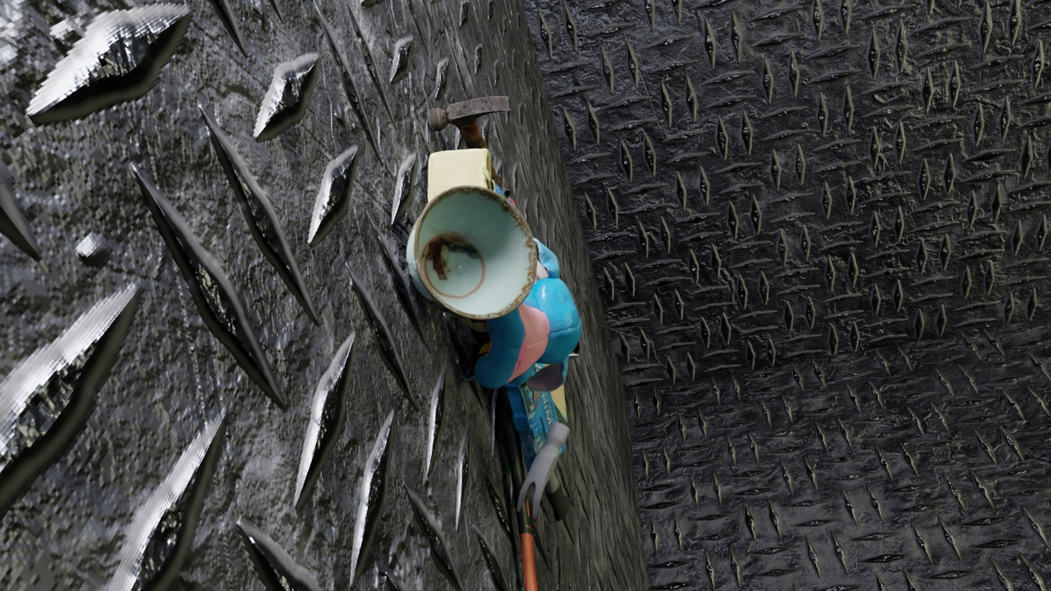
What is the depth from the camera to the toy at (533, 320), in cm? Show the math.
Opposite edges: (539, 240), (483, 387)
Real span parallel to the image plane ~ 21.5 cm
Apparent span = sqrt((539 - 483)**2 + (387 - 240)**2) = 157 px
Focal length ~ 750 px
Distance = focal length * real span / apparent span = 750 * 21.5 / 157 = 102.7 cm
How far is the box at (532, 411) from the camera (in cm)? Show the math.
Opposite edges: (508, 384), (527, 469)
Real span parallel to the image plane ~ 13.6 cm
Apparent span = sqrt((527 - 508)**2 + (469 - 384)**2) = 87 px
Distance = focal length * real span / apparent span = 750 * 13.6 / 87 = 117.2 cm
